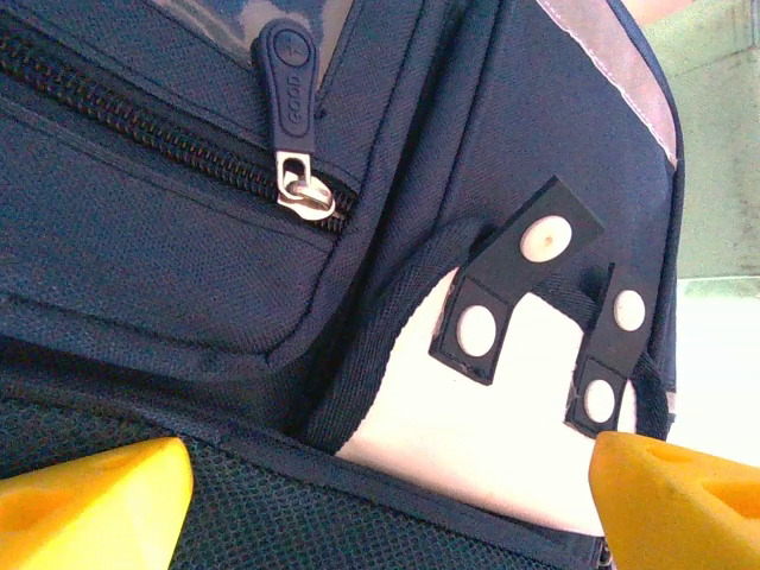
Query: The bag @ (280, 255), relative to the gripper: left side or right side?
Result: Left for the bag @ (280, 255).
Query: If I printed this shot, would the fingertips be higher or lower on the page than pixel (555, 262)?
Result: The fingertips are lower in the shot.
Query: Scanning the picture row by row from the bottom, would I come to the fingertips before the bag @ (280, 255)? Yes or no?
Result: Yes.
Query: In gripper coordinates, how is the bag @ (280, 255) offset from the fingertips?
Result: Shift 25 mm to the left, 32 mm up and 30 mm forward.
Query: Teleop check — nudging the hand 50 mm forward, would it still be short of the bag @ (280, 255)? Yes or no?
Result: No
